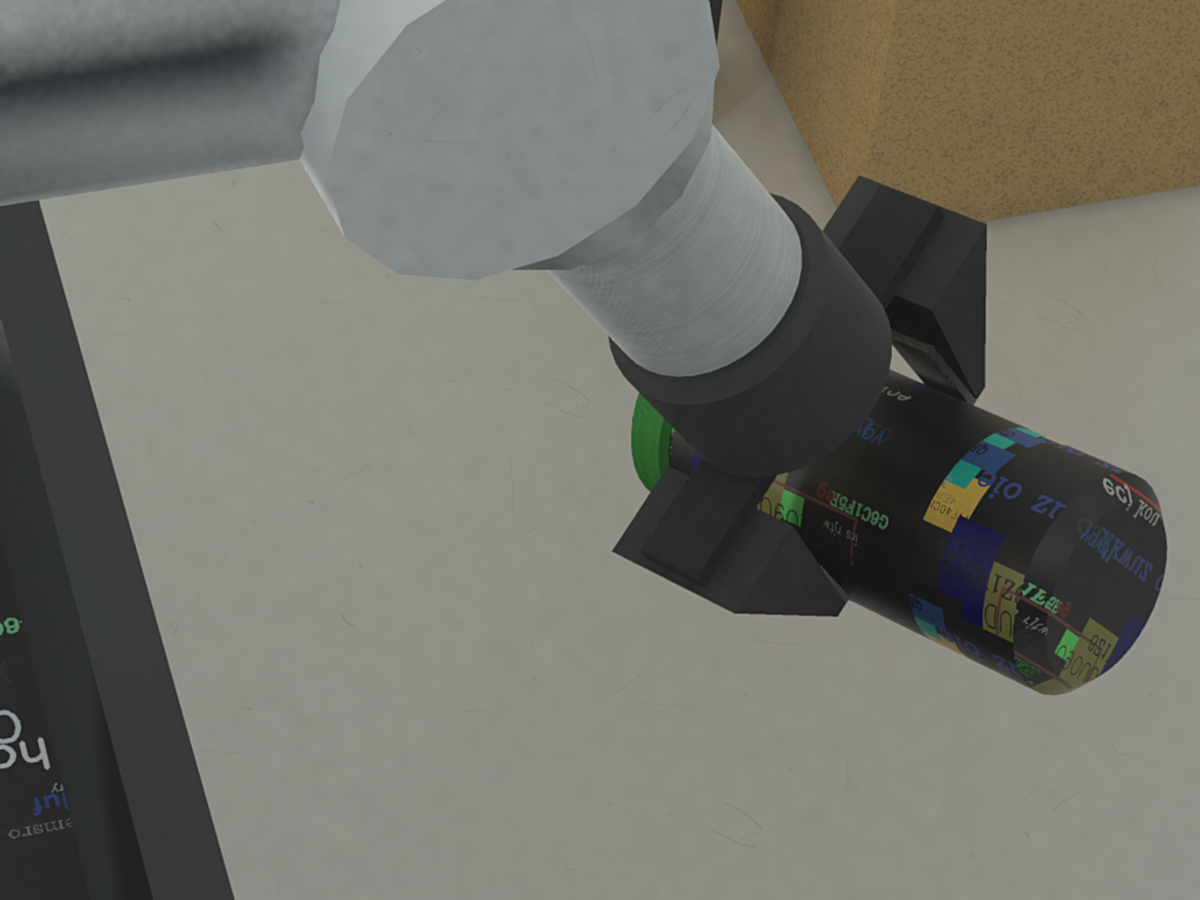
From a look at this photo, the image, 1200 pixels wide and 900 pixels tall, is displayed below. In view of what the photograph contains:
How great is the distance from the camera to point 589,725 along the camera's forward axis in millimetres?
2121

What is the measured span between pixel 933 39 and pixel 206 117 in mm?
1609

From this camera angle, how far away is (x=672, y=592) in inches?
86.42

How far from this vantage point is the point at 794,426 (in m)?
0.876

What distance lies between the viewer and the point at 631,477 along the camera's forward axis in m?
2.256

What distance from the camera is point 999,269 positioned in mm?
2408

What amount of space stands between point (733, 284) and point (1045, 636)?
13.6 centimetres

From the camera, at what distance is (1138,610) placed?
930 mm

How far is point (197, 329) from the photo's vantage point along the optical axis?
2.315m

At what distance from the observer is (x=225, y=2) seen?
70.6 cm

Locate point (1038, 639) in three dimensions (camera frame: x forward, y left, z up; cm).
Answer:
(90.2, -11.3, -4.9)

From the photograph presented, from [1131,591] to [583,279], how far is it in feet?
0.625

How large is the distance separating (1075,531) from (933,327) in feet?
0.222

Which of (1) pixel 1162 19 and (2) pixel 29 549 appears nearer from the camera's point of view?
(2) pixel 29 549

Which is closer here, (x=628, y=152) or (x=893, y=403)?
(x=628, y=152)

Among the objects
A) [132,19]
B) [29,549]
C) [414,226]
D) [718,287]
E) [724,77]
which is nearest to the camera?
[132,19]

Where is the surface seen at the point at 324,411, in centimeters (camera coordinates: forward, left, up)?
(227.5, 17.9, 2.5)
